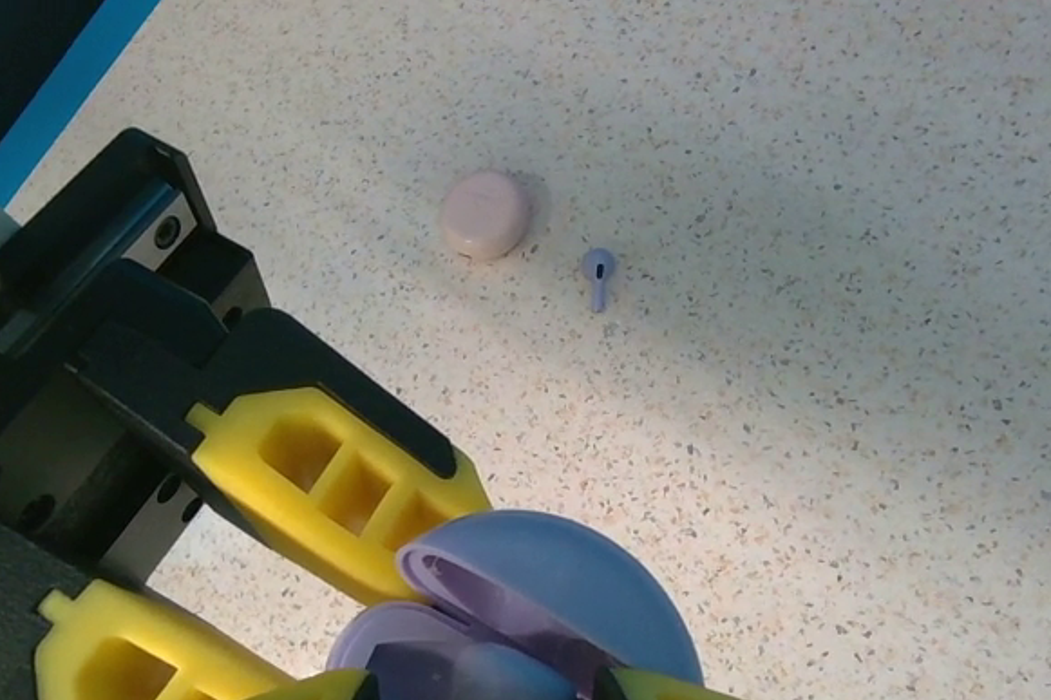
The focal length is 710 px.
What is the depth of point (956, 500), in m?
0.287
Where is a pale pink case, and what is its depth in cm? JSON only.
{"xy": [485, 212], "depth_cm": 37.3}
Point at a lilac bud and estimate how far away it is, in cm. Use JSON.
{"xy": [501, 697], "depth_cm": 9.5}
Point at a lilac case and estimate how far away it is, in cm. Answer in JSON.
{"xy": [590, 586], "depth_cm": 9.3}
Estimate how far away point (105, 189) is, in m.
0.126
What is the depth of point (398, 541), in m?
0.108
